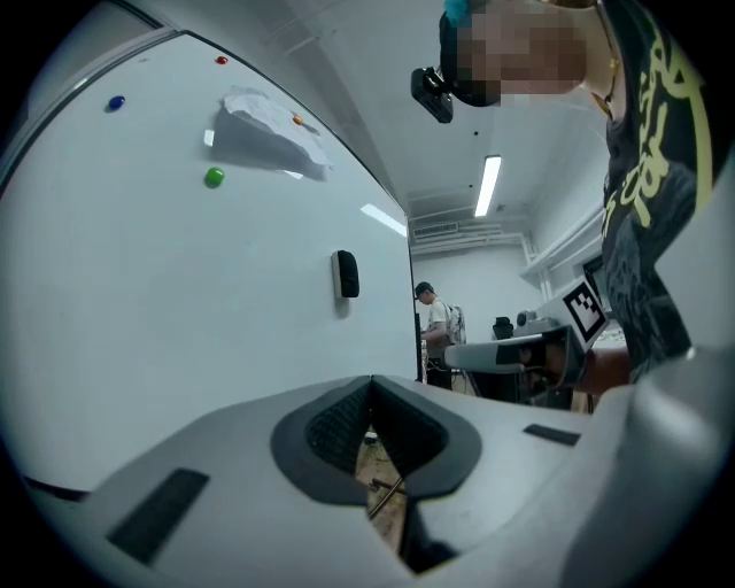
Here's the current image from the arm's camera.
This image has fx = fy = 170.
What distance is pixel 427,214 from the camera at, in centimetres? about 371.1 centimetres
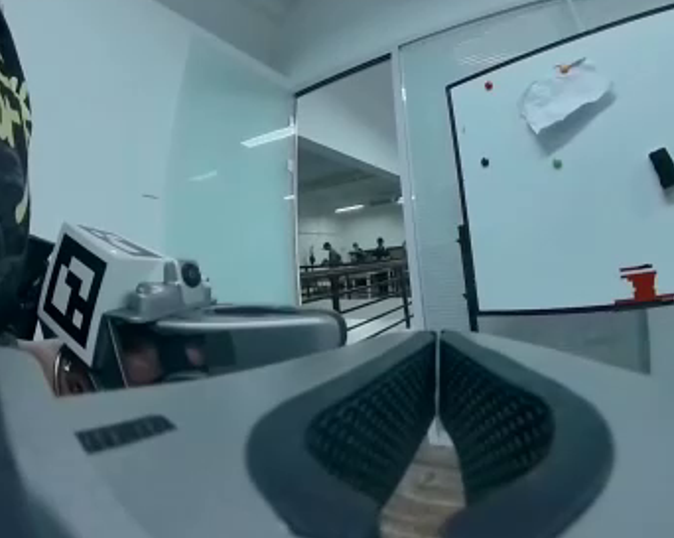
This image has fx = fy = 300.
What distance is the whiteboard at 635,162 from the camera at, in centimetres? about 48.7 centimetres
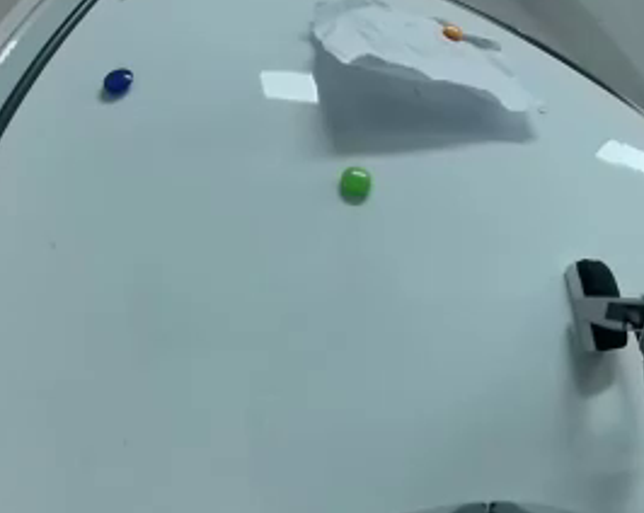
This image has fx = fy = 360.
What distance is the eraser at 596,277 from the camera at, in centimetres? about 32.6 centimetres
